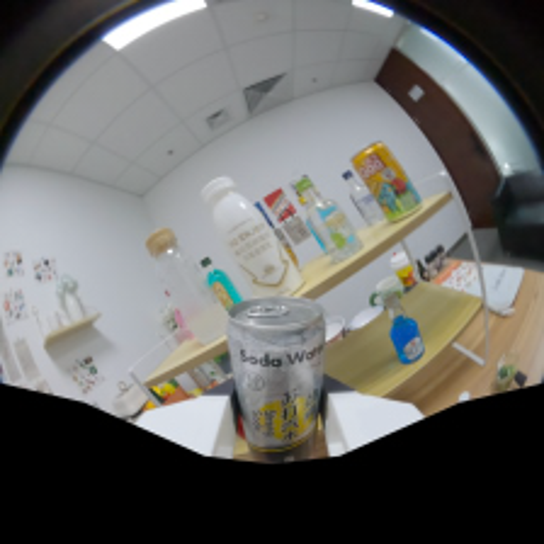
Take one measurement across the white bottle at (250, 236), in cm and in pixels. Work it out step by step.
Actual size: about 4.4 cm
Edges: (229, 250), (266, 226)
Size in the image = sqrt((266 - 229)^2 + (250 - 226)^2) = 44 px
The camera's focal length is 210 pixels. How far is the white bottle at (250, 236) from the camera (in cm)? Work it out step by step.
Depth = focal length * actual size / size in the image = 210 * 4.4 / 44 = 21.0 cm
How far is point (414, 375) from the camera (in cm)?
19.7
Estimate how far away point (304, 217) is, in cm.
198.3
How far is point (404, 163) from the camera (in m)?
1.852
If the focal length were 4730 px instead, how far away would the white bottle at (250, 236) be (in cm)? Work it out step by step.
Depth = focal length * actual size / size in the image = 4730 * 4.4 / 44 = 473.0 cm
